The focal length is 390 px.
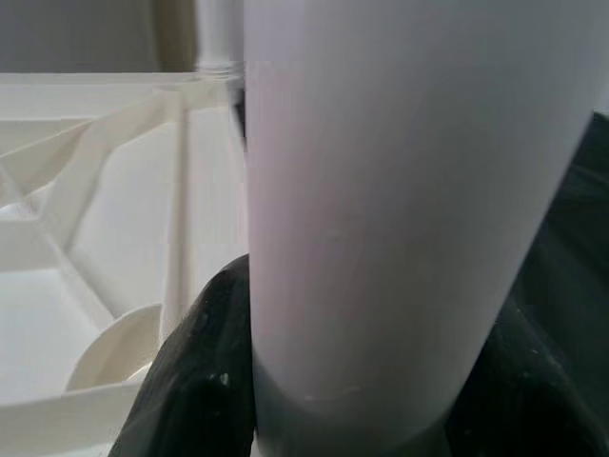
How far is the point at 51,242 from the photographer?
0.208 meters

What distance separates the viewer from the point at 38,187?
0.277 m

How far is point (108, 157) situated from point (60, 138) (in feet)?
0.129

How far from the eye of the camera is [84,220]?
24.4cm

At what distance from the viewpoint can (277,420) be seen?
60 millimetres

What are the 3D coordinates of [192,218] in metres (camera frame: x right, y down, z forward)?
(-0.069, -0.004, 0.233)

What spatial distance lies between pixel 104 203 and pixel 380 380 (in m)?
0.267

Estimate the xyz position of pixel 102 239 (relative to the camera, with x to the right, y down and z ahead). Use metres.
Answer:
(-0.123, 0.008, 0.226)

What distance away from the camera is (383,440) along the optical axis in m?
0.057

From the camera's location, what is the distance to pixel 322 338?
0.170 ft

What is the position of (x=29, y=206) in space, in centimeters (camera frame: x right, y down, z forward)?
(-18.7, -1.3, 25.4)

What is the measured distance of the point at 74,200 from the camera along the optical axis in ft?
0.873

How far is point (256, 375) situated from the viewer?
6.0 cm

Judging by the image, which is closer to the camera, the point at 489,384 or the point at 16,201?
the point at 489,384

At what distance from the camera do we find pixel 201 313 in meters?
0.062

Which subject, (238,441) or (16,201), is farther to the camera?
(16,201)

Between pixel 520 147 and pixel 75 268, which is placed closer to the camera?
pixel 520 147

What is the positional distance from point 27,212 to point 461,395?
0.928 ft

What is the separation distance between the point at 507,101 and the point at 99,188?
11.89 inches

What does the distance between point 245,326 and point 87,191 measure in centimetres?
27.0

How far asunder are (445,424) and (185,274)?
0.145 m
